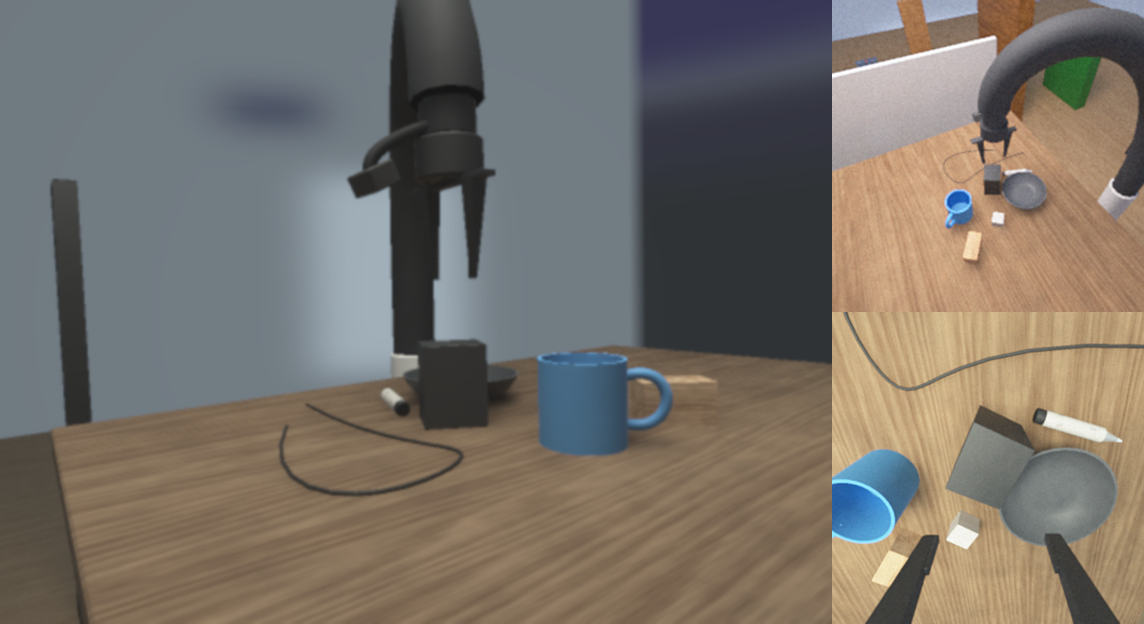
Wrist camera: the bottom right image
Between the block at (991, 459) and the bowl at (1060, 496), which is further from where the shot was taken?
The bowl.
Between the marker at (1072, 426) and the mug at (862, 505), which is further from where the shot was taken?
The mug.
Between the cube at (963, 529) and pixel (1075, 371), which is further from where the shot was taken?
The cube at (963, 529).
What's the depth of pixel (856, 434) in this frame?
25.2cm.
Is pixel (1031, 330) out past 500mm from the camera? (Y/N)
N.
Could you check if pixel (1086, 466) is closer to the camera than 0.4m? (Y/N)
Y.
